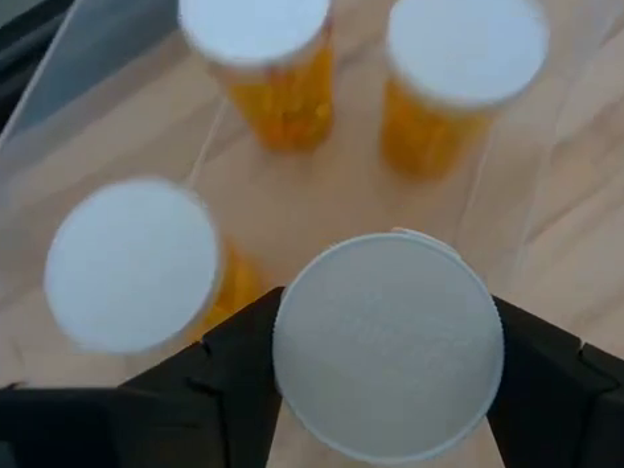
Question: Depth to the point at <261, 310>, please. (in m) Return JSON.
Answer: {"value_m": 0.091}

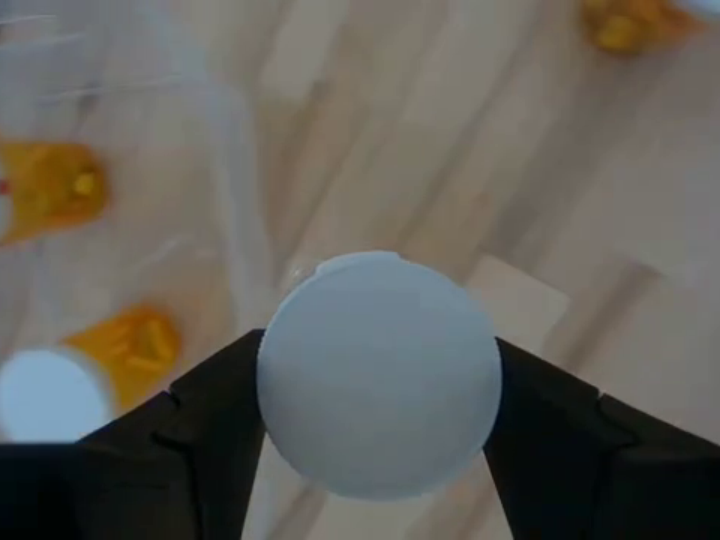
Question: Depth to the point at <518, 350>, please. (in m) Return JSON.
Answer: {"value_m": 0.097}

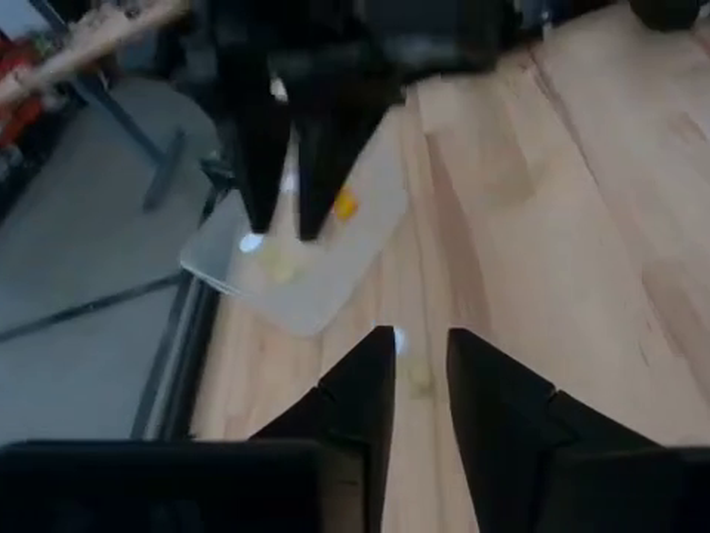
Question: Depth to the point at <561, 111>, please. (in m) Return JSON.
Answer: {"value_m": 0.474}

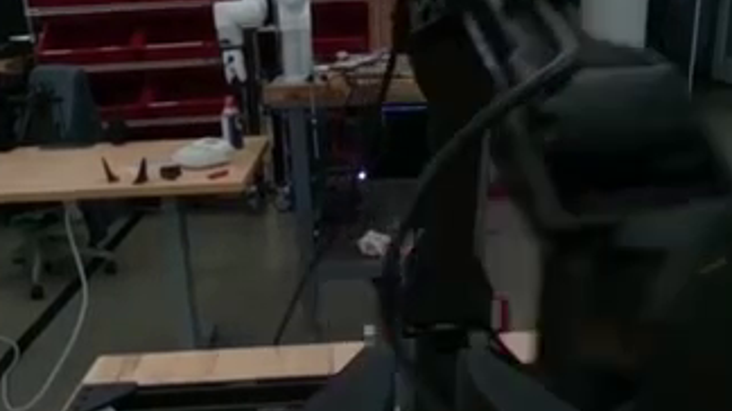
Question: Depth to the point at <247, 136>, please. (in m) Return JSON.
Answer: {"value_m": 2.807}

